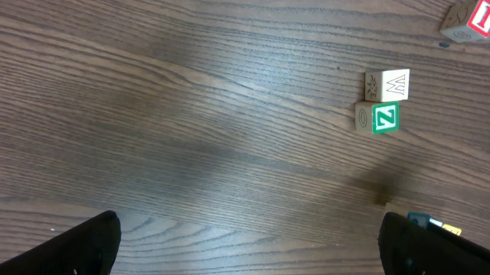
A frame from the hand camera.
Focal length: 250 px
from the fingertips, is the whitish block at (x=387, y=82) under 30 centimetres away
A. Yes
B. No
A
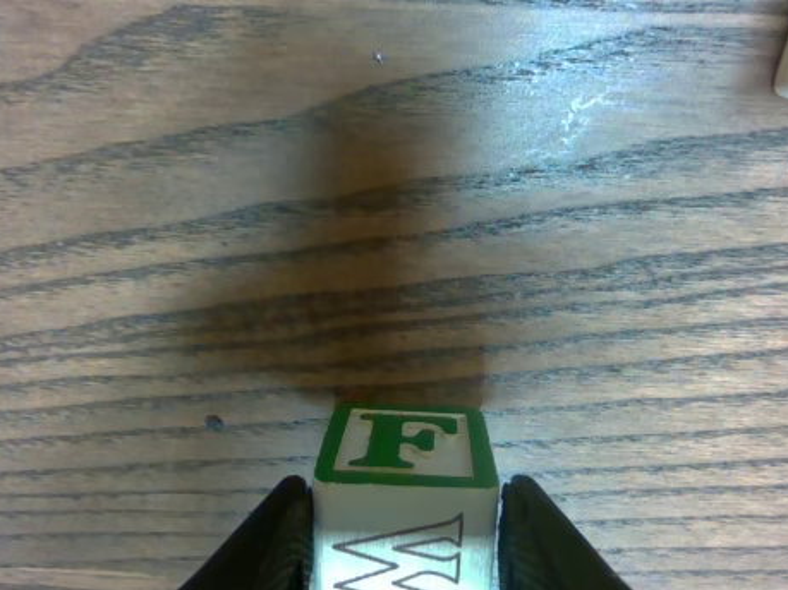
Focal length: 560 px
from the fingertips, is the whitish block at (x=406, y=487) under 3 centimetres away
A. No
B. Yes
B
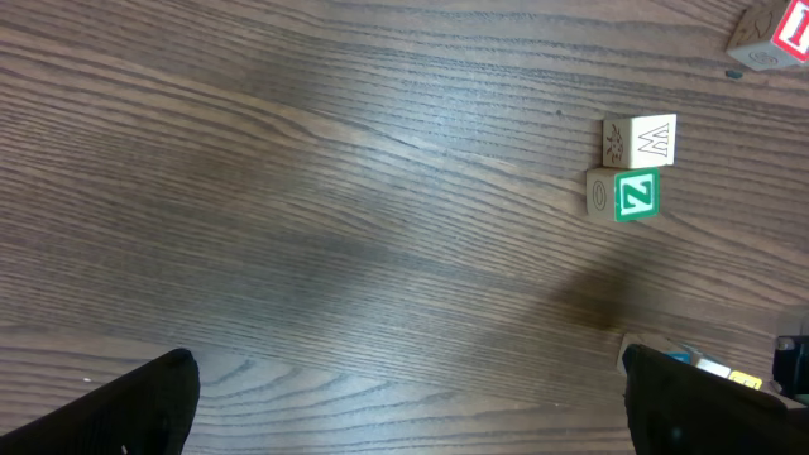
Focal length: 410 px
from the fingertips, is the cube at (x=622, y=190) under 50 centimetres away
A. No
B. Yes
B
